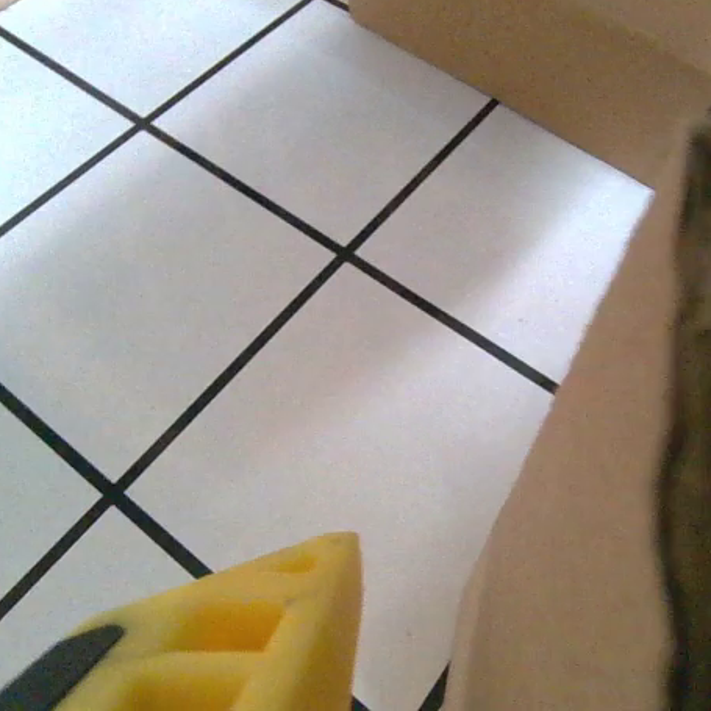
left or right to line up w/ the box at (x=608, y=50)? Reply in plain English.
To line up with the box at (x=608, y=50), the gripper must shift right.
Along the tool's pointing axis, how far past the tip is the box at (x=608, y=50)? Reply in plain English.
In the gripper's forward direction, the gap from the tips to the box at (x=608, y=50) measures 14.6 centimeters.
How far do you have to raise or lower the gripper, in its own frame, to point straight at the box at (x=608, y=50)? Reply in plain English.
The vertical component of the box at (x=608, y=50)'s offset from the gripper axis, in the wrist image, is 6.8 centimeters up.
